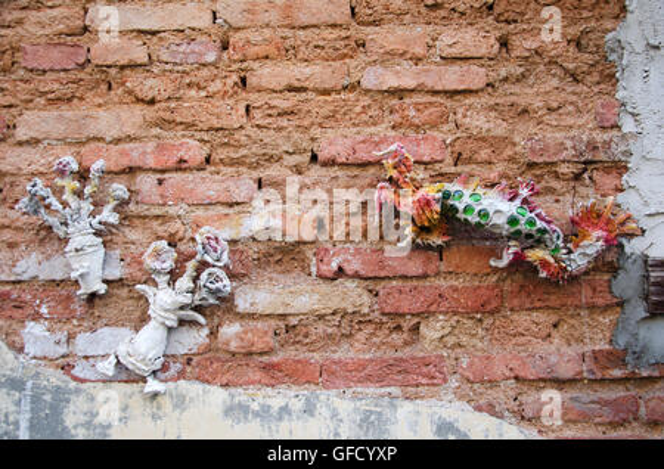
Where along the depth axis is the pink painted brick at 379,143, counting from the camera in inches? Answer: Approximately 43.5in
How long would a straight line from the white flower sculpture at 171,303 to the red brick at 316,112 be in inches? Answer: Approximately 14.9in
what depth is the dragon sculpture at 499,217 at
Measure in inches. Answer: Approximately 41.0in
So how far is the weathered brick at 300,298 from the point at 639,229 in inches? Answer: Approximately 21.6in
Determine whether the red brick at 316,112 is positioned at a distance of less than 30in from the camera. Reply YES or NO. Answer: NO
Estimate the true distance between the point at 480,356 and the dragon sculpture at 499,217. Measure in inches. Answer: Approximately 8.9in
